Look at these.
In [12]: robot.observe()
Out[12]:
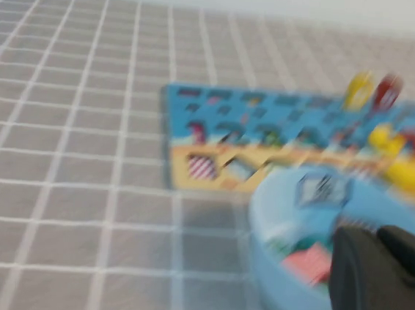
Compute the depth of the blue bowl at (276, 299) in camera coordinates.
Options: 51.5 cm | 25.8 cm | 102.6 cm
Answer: 25.8 cm
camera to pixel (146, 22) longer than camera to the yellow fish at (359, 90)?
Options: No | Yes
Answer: Yes
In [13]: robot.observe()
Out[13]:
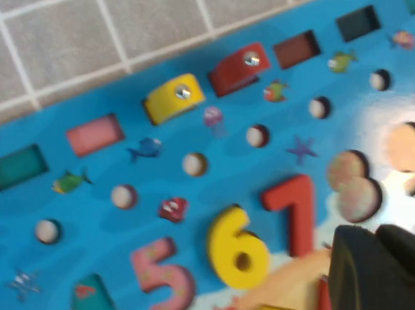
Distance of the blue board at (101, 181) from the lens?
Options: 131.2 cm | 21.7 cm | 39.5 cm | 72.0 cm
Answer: 21.7 cm
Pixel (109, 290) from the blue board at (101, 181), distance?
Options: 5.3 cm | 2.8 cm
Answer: 5.3 cm
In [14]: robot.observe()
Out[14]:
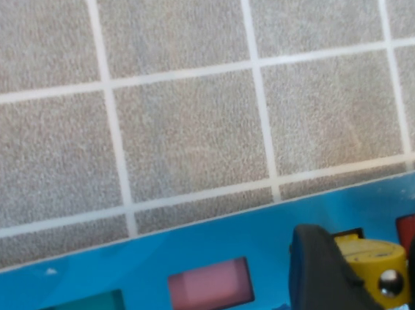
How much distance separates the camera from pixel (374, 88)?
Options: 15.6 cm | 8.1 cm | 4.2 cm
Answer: 15.6 cm
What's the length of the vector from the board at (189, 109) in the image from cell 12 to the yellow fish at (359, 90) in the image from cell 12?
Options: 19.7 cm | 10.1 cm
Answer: 19.7 cm
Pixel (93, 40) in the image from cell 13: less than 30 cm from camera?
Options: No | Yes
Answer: Yes
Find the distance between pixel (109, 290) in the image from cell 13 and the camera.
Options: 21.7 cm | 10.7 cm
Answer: 21.7 cm
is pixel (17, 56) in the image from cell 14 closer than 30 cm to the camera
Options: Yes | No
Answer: Yes
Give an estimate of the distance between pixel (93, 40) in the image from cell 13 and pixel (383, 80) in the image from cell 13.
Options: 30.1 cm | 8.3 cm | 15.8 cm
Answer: 15.8 cm
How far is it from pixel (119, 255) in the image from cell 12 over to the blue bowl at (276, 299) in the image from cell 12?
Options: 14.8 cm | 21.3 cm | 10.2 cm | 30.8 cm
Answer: 10.2 cm
